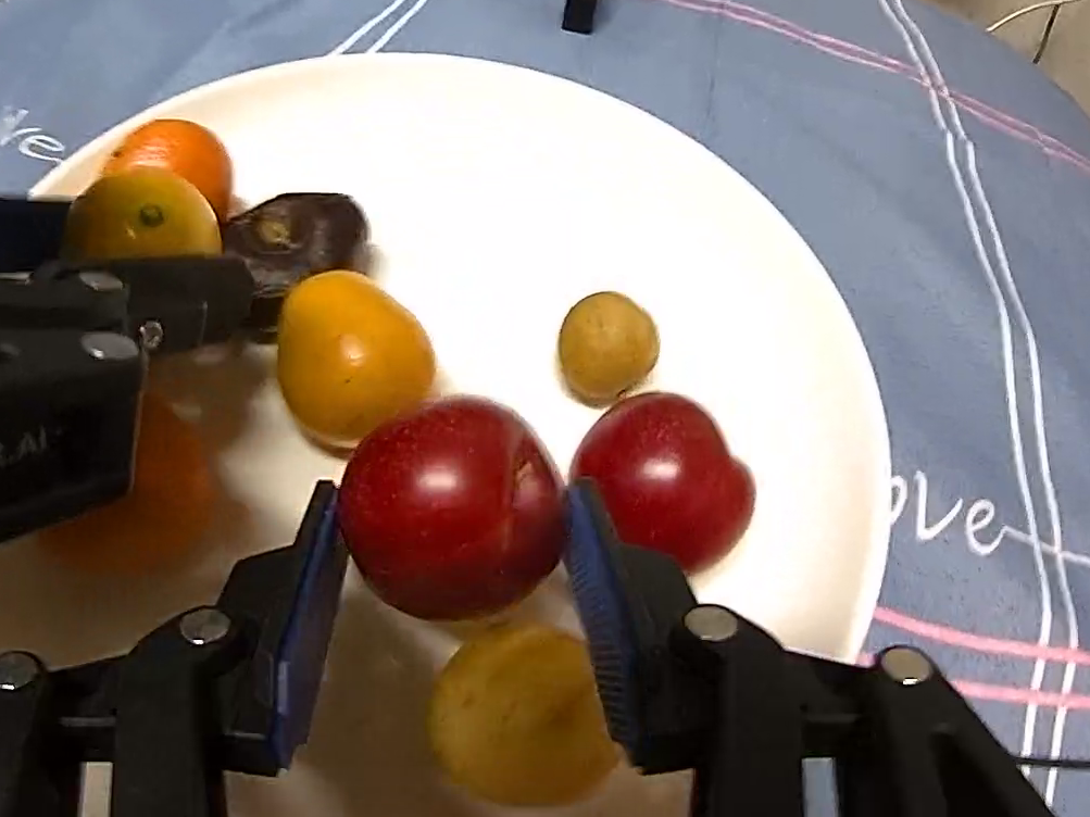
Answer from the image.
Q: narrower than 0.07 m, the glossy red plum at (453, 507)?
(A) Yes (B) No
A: (A) Yes
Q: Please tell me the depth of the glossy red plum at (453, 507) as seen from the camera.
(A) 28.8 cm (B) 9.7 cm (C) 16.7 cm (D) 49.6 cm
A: (B) 9.7 cm
